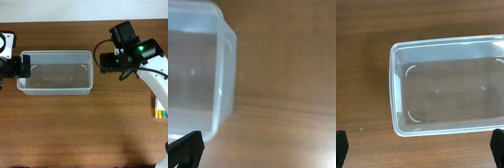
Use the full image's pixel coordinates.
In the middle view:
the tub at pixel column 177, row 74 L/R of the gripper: left
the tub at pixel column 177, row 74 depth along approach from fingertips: 21.4 centimeters
